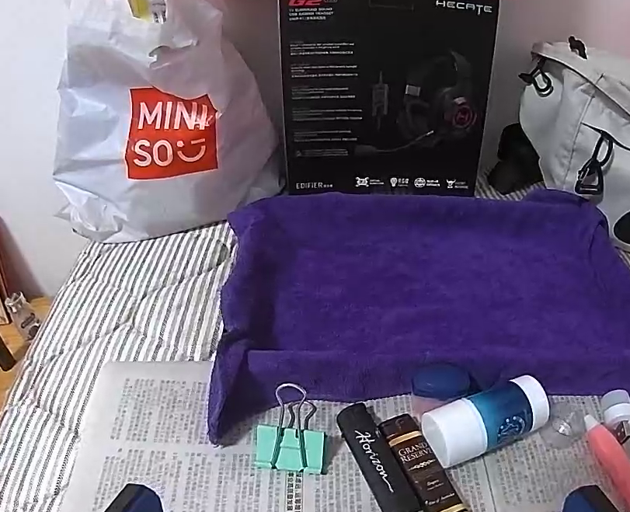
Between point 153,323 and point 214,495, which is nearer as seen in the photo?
point 214,495

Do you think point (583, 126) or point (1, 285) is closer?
point (583, 126)

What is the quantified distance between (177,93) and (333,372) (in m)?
0.260

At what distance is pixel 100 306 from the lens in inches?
16.08

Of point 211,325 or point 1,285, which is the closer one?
point 211,325

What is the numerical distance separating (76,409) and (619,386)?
0.401 m

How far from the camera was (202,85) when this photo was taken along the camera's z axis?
1.229 ft

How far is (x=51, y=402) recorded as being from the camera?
0.319 meters

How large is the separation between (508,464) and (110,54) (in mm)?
425

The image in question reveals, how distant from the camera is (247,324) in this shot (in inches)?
12.82

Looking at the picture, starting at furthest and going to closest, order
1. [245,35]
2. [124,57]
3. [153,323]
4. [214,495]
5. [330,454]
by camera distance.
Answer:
[245,35] > [153,323] > [124,57] > [330,454] > [214,495]

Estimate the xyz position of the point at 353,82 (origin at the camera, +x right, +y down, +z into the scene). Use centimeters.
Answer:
(3.5, -17.5, 45.6)

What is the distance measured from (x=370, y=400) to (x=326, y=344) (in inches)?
2.25

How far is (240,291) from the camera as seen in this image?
35.2cm

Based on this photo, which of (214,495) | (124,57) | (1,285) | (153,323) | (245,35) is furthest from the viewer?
(1,285)

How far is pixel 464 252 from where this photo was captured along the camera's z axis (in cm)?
42.9

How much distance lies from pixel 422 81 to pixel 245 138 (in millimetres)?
183

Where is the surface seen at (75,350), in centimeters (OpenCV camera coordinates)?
(-20.7, 7.1, 36.8)

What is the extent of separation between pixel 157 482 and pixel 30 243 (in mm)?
587

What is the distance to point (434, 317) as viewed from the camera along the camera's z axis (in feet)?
1.178

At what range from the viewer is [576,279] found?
390 mm

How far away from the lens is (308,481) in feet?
0.847

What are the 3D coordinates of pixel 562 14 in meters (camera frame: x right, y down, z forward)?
(0.286, -0.316, 0.479)
